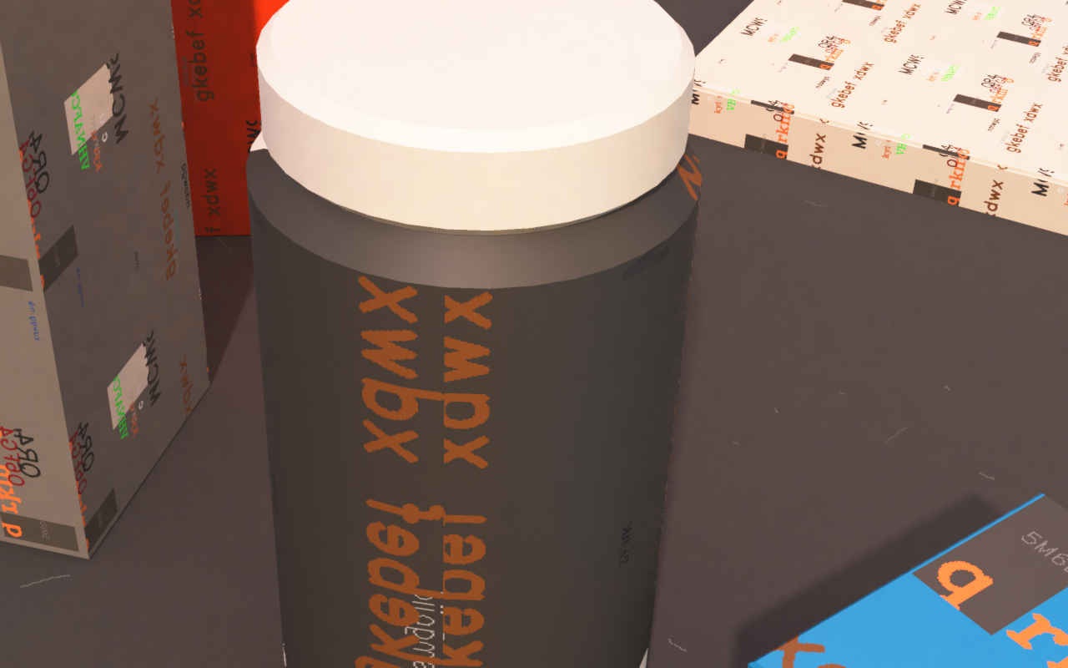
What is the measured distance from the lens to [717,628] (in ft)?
1.018

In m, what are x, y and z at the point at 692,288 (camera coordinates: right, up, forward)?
(0.041, 0.012, 0.408)

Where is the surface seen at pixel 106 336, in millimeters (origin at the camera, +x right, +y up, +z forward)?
(-83, 0, 309)

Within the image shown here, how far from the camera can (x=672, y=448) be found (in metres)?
0.355

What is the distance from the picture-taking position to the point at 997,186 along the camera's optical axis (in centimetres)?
43.8

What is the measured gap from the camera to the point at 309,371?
0.218 meters

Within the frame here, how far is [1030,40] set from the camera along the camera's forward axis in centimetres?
50.2

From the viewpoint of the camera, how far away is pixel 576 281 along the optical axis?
7.98 inches

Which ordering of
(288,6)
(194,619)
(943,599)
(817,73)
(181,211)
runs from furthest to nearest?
(817,73) → (181,211) → (194,619) → (943,599) → (288,6)

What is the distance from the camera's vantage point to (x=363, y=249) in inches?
7.97

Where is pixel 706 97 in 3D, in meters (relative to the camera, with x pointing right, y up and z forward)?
(0.051, 0.070, 0.467)

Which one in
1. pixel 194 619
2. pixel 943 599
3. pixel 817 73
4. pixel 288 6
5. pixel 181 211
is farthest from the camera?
pixel 817 73

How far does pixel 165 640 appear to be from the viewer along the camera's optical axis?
11.91 inches

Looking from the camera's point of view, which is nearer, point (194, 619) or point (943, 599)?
point (943, 599)

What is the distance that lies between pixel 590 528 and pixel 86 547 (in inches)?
5.15

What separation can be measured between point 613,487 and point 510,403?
0.027 metres

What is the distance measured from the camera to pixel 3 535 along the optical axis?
1.052 ft

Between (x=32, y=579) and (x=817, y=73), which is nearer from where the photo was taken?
(x=32, y=579)

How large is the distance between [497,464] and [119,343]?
0.126m

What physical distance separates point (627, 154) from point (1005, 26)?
0.349 metres

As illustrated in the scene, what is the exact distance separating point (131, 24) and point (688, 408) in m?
0.151

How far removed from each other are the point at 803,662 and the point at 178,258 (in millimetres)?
167
